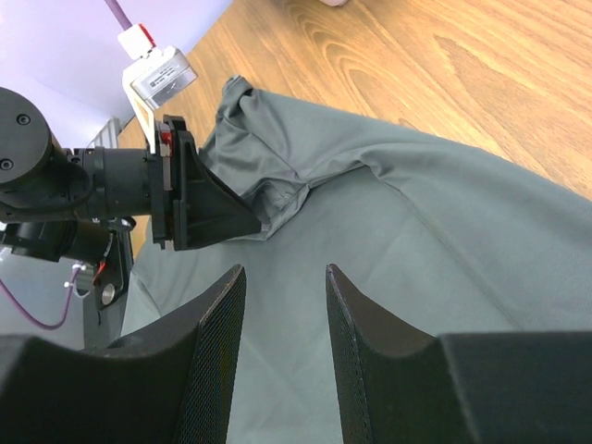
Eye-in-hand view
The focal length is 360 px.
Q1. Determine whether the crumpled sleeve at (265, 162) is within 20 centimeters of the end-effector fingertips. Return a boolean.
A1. false

